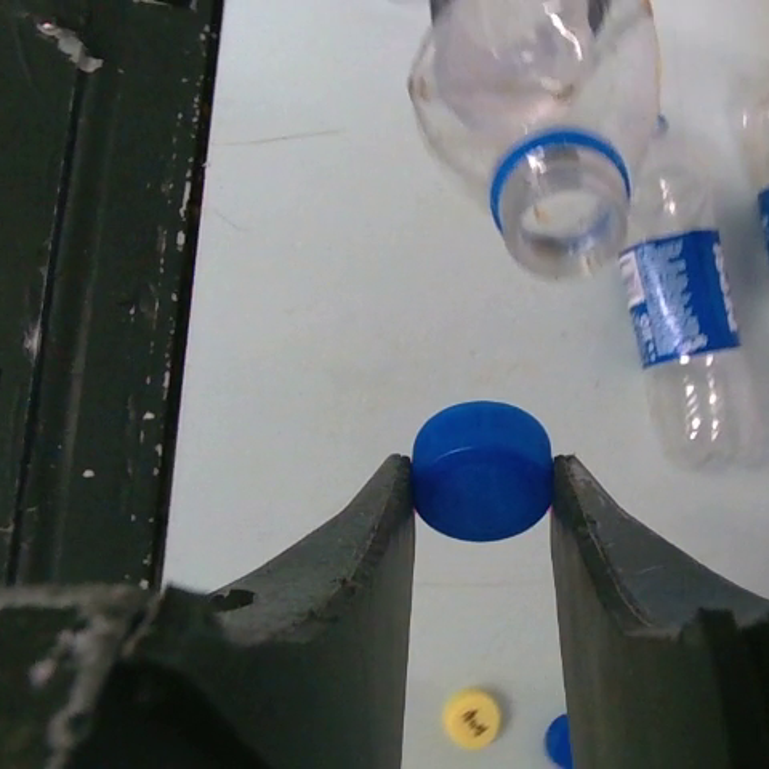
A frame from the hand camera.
Imagine sliding the blue cap near (483, 444) to where the yellow cap near (473, 716) is: how far left/right, up/down and forward/back does it go, by the camera's axes? Answer in cm. Answer: left: 0.7 centimetres, down: 17.0 centimetres, forward: 24.5 centimetres
Given a maximum jaw aperture of 1.5 centimetres, is the blue cap near (483, 444) too wide to be grasped between the jaws? Yes or no? Answer: yes
